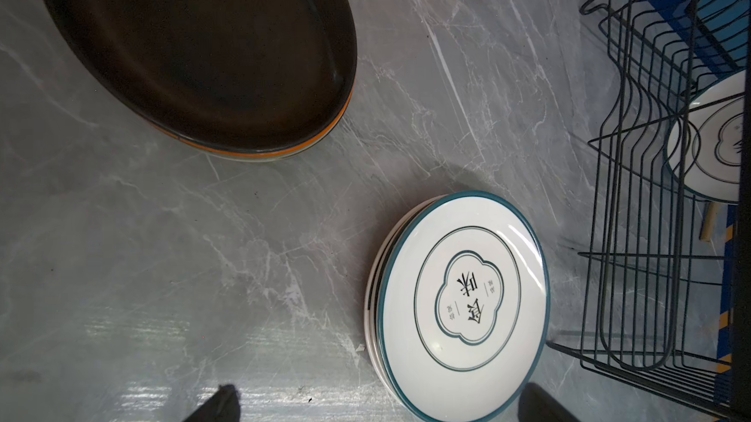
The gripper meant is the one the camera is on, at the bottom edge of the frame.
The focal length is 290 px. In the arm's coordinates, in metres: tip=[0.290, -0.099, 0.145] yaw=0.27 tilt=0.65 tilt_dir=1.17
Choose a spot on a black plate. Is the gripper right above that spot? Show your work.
Black plate: at (202, 59)
Spot straight below the gripper: (300, 315)
Offset right in the image: about -0.061 m
Offset up in the image: about 0.147 m
Image right, in the arm's axes = (cos(yaw), sin(yaw)) = (cos(0.27), sin(0.27)) = (0.964, 0.267)
Image up, in the arm's axes = (-sin(yaw), cos(yaw)) = (-0.267, 0.964)
Move = offset right * image right + offset up * image up = -0.061 * (0.964, 0.267) + 0.147 * (-0.267, 0.964) = (-0.098, 0.125) m
New position = tip + move = (0.290, -0.099) + (-0.098, 0.125) = (0.192, 0.026) m
Length of the move = sqrt((-0.098)^2 + 0.125^2) = 0.159 m
Lined up (within 0.02 m)? 0.159 >= 0.02, so no
